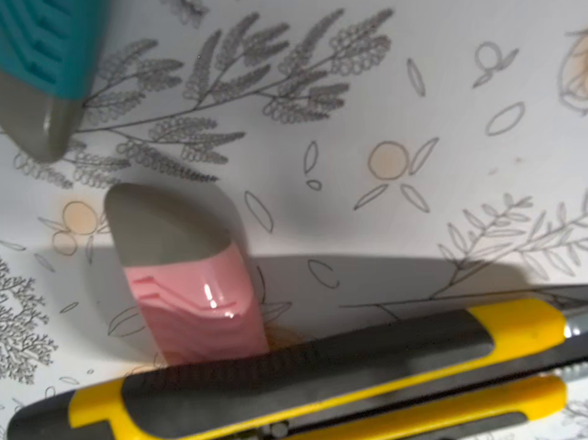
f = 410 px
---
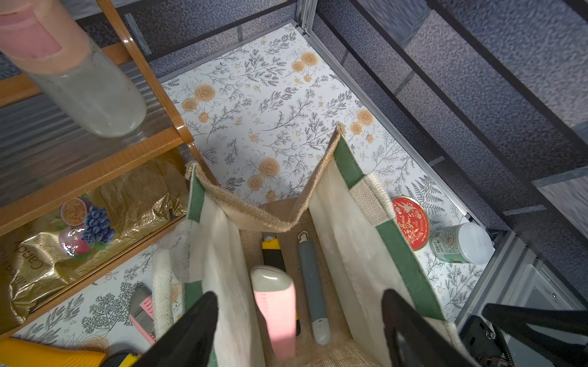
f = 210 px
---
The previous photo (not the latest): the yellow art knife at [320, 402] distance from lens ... 3.9 inches
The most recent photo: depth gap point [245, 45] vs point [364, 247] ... 10.7 inches
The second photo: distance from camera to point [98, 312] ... 11.6 inches
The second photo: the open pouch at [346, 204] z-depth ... 8.5 inches
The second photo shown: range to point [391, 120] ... 22.4 inches
